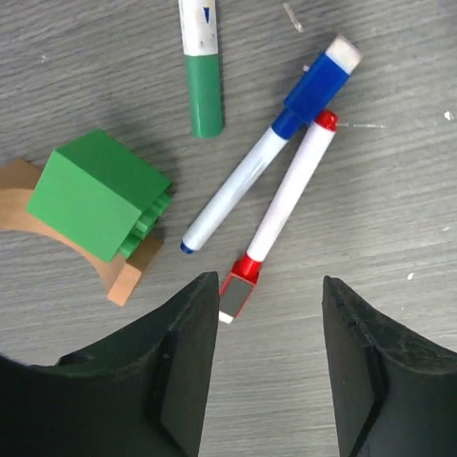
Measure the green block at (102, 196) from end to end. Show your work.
Actual span ≈ 4.4 cm
Endpoints: (48, 159), (150, 230)
Span in the image = √((150 − 48)² + (230 − 159)²) = 124 px
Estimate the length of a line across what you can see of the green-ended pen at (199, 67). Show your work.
Actual span ≈ 1.2 cm
Endpoints: (186, 69), (219, 66)
Span in the image = √((219 − 186)² + (69 − 66)²) = 33 px
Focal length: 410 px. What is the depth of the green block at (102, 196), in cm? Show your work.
Depth = focal length × actual span / span in the image = 410 × 4.4 / 124 = 14.5 cm
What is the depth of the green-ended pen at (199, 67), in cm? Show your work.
Depth = focal length × actual span / span in the image = 410 × 1.2 / 33 = 14.9 cm
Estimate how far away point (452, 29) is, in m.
0.142
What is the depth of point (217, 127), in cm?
16.2
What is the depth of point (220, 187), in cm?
18.1
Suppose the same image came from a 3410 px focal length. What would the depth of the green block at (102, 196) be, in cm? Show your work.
Depth = focal length × actual span / span in the image = 3410 × 4.4 / 124 = 121.0 cm
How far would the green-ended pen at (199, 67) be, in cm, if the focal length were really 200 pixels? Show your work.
Depth = focal length × actual span / span in the image = 200 × 1.2 / 33 = 7.3 cm
